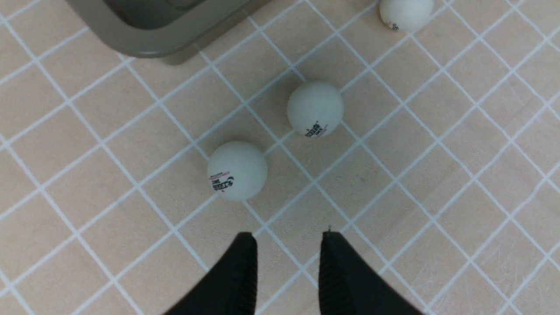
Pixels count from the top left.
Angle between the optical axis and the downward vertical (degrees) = 16
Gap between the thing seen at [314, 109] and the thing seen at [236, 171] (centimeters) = 3.0
